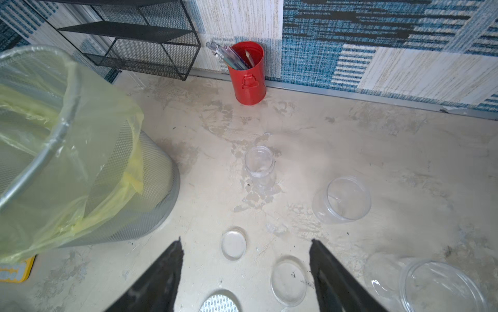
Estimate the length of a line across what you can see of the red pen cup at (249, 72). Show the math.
Physical size ≈ 8.4 cm
Edges: (230, 74), (264, 72)
Size in the image = sqrt((264 - 230)^2 + (74 - 72)^2) = 34 px
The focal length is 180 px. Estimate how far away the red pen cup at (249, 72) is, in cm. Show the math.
Distance = focal length * physical size / size in the image = 180 * 8.4 / 34 = 44.5 cm
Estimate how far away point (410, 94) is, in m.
0.439
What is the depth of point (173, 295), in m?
0.085
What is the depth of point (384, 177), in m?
0.375
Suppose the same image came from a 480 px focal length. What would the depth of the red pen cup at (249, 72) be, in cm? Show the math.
Distance = focal length * physical size / size in the image = 480 * 8.4 / 34 = 118.6 cm
